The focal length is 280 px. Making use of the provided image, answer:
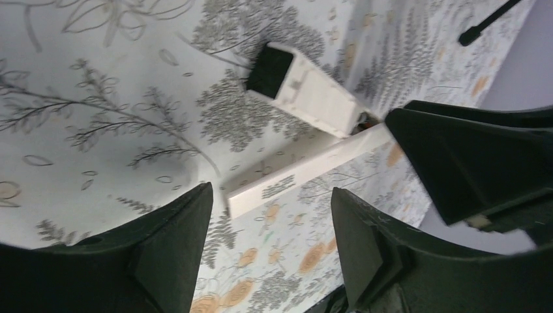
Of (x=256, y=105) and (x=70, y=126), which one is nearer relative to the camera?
(x=70, y=126)

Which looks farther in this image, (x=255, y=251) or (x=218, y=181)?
(x=255, y=251)

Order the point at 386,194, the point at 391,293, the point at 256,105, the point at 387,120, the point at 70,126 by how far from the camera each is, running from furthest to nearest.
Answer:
the point at 386,194
the point at 387,120
the point at 256,105
the point at 70,126
the point at 391,293

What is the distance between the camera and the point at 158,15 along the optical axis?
109 millimetres

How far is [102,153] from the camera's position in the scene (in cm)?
11.6

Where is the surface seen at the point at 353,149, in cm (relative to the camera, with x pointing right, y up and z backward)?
(5.9, 0.8, -21.8)

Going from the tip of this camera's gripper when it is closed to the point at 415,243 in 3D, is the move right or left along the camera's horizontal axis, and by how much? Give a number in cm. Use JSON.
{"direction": "right", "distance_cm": 4.0}

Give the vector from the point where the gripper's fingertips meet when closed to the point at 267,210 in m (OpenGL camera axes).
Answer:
(-0.006, -0.020, -0.067)

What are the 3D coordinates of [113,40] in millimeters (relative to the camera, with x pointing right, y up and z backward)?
(-60, 44, -102)

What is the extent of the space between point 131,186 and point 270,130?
0.09 metres

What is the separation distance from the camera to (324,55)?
0.606 ft

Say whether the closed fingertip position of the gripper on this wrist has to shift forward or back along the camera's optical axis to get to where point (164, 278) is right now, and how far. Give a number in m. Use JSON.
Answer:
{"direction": "back", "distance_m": 0.063}

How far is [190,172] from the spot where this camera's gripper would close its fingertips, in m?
0.05

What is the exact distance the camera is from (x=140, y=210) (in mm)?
140

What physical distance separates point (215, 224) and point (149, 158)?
69 millimetres

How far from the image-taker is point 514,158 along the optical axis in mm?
150

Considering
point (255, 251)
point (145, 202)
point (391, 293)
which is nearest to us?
point (391, 293)

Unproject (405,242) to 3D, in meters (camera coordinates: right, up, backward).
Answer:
(0.036, -0.023, -0.077)

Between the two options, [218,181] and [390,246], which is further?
[218,181]

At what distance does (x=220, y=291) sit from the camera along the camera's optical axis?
220 mm

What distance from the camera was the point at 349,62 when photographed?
207 millimetres

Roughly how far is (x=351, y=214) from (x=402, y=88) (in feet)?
0.72

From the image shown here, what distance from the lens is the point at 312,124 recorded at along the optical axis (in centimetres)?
16.7

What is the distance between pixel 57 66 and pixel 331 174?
0.21 m

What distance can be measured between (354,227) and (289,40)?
10.9cm

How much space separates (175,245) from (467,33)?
394 mm

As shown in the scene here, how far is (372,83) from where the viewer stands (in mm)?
243
